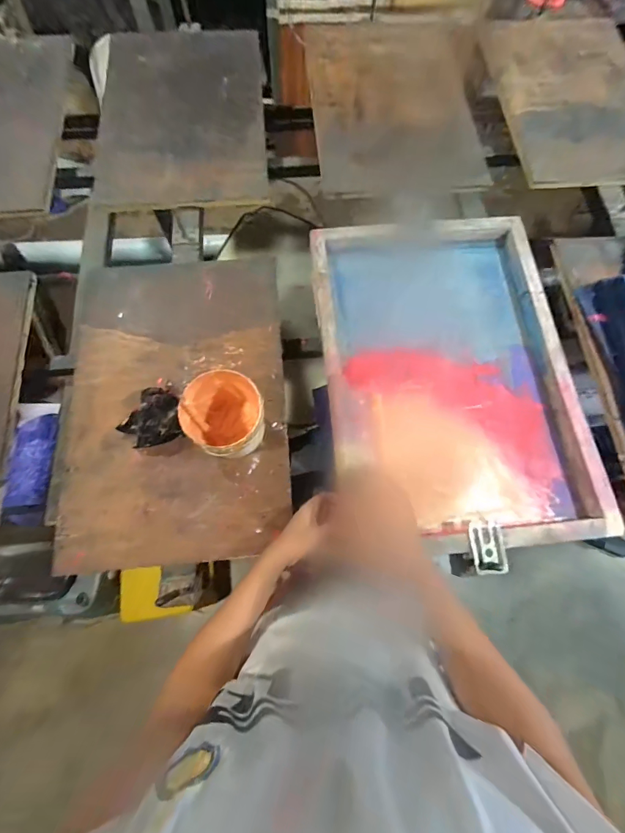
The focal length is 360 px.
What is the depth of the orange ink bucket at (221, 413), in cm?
59.9
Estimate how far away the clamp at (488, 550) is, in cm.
56.7
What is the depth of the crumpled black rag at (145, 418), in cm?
63.9
